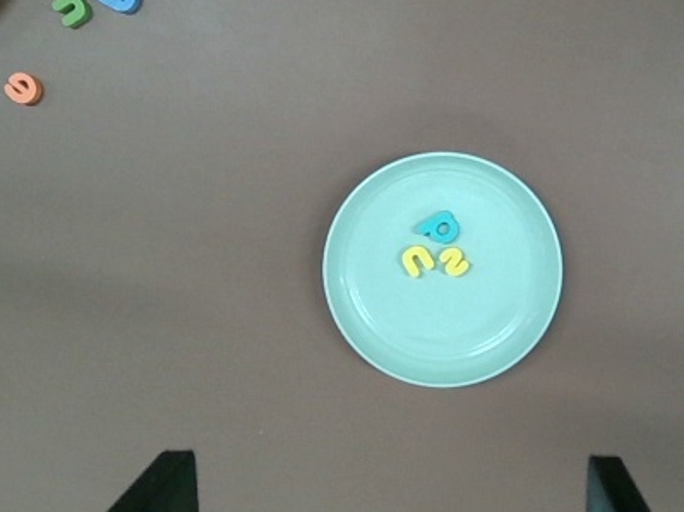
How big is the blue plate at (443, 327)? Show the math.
Physical span ~ 19.7 cm
Edges: (324, 269), (561, 269)
Apparent span = 561 - 324 = 237 px
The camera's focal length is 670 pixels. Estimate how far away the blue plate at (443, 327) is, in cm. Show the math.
Depth = focal length * physical span / apparent span = 670 * 19.7 / 237 = 55.7 cm
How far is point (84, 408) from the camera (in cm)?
59.9
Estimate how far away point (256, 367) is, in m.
0.59
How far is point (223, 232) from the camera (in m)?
0.58
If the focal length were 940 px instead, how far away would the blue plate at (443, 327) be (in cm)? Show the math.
Depth = focal length * physical span / apparent span = 940 * 19.7 / 237 = 78.1 cm
